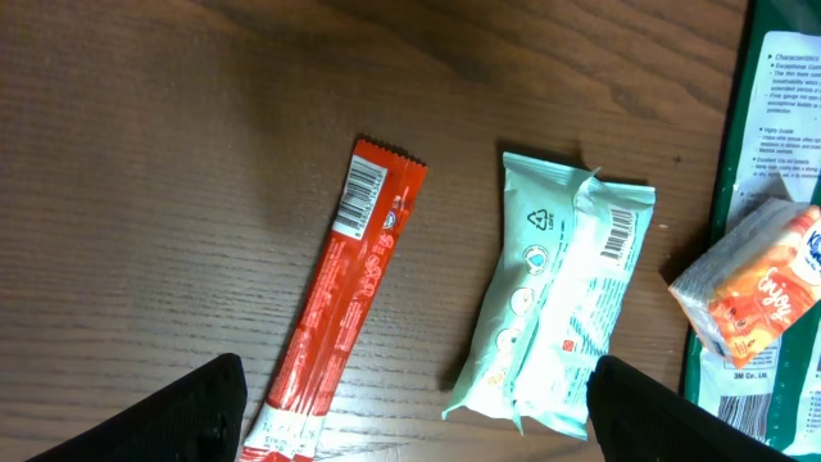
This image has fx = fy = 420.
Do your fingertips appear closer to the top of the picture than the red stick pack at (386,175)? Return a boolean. false
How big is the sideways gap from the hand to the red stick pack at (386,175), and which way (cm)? left: 1.1 cm
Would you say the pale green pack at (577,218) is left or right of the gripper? right
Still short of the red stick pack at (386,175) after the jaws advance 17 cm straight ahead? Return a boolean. false
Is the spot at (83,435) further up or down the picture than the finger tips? down
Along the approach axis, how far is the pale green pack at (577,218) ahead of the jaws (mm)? 96 mm
